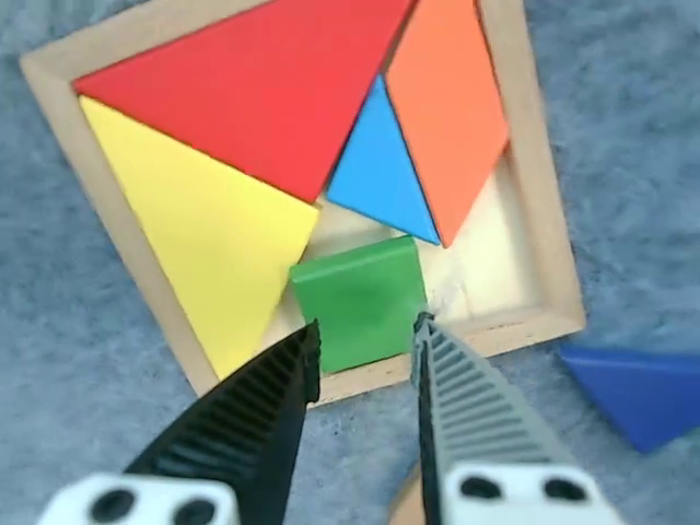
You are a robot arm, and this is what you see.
The light blue triangle at (375, 183) lies at a distance from the green square at (363, 292) of about 0.030 meters.
The red triangle at (264, 90) appears at a camera distance of 0.121 meters.
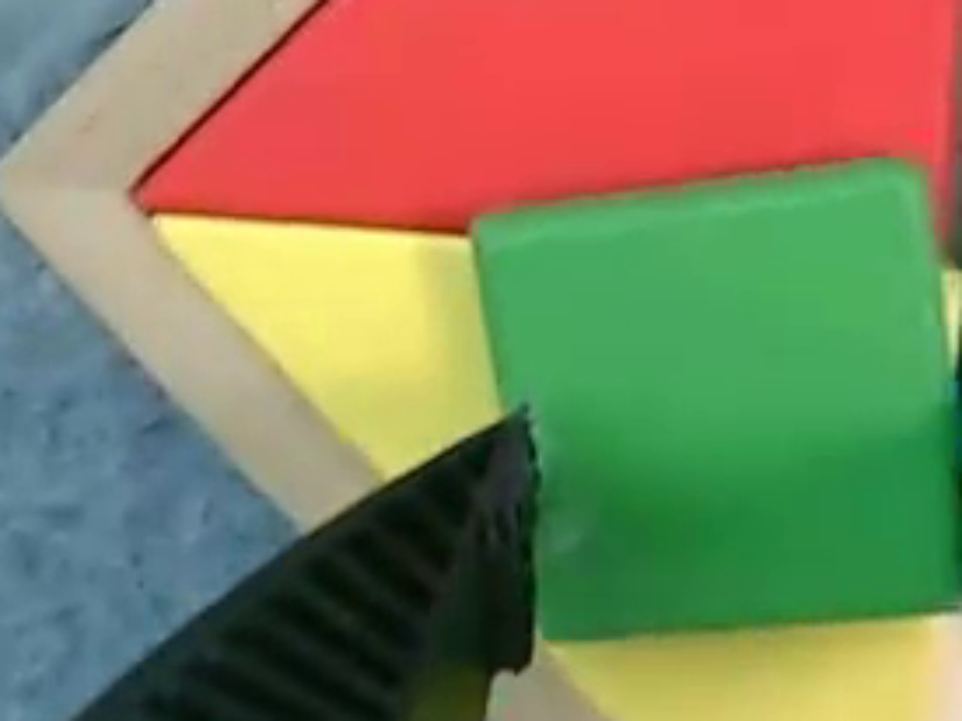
The green square appears at a camera distance of 0.119 meters.
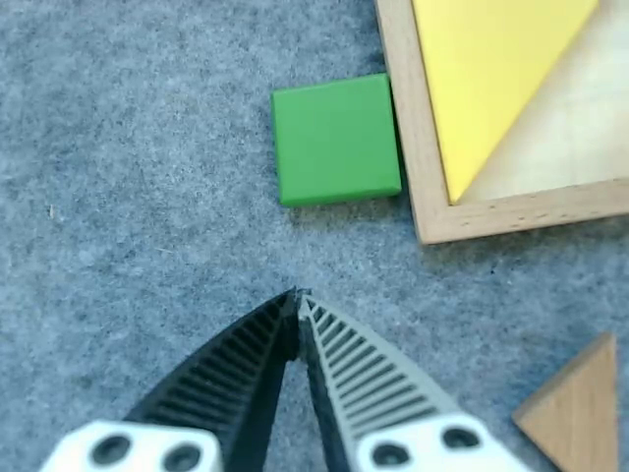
The green square appears at a camera distance of 0.124 meters.
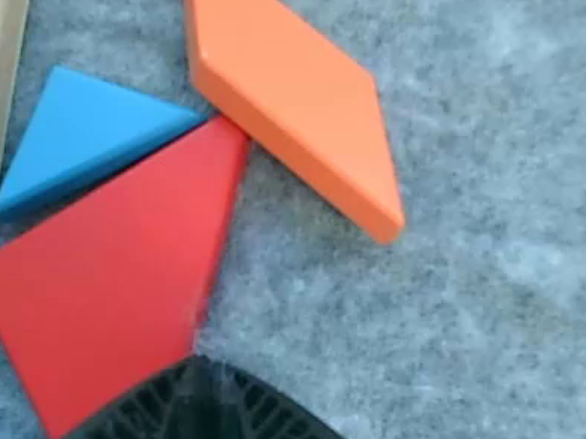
The red triangle at (93, 300) appears at a camera distance of 0.127 meters.
